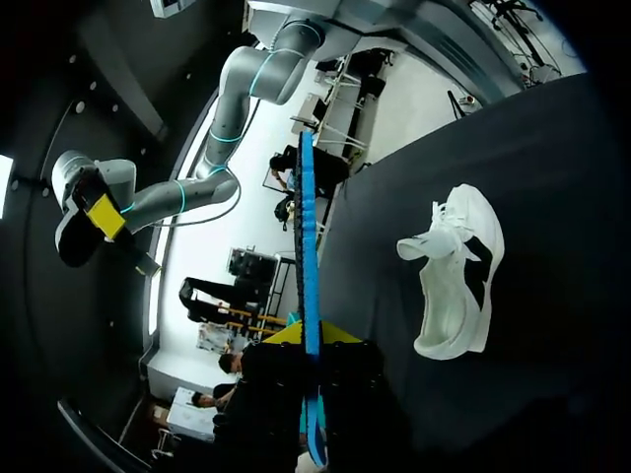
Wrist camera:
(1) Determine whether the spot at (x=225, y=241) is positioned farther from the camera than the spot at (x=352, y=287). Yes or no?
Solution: Yes
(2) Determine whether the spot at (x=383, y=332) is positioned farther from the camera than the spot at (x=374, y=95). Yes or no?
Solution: No
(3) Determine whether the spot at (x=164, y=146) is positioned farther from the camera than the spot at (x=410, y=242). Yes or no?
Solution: Yes
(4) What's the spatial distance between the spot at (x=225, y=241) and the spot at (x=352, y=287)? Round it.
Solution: I'd say 285 centimetres.
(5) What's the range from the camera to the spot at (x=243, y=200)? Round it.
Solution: The depth is 312 centimetres.
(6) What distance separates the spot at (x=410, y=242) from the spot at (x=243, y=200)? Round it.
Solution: Around 321 centimetres.
